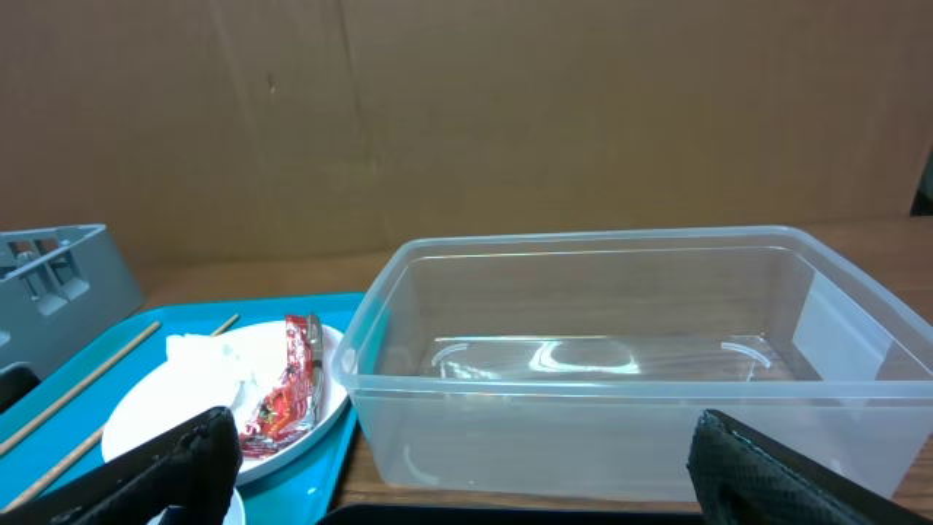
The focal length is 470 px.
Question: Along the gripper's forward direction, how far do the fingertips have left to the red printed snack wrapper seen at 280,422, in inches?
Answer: 7.6 inches

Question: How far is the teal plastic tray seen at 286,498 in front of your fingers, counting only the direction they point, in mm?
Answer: 140 millimetres

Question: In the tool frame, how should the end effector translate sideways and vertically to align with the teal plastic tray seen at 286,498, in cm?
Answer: left: 11.5 centimetres, then down: 19.5 centimetres

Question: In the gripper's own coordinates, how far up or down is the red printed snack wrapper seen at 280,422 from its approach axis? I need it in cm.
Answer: down: 18.1 centimetres

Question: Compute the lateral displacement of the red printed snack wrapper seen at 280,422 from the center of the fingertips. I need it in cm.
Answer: left: 13.5 centimetres

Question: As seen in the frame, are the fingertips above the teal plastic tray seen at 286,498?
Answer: yes

